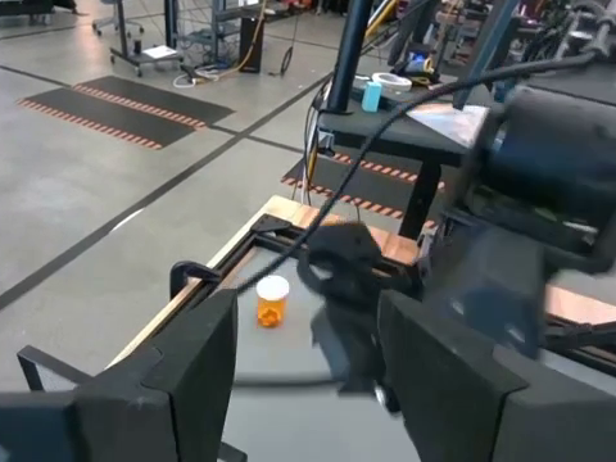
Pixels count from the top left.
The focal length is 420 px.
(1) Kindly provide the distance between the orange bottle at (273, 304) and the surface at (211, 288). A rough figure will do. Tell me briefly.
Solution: My estimate is 12 cm.
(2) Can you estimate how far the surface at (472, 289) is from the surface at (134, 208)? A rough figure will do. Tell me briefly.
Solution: About 222 cm.
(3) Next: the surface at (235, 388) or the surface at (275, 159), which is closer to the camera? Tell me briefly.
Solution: The surface at (235, 388) is nearer the lens.
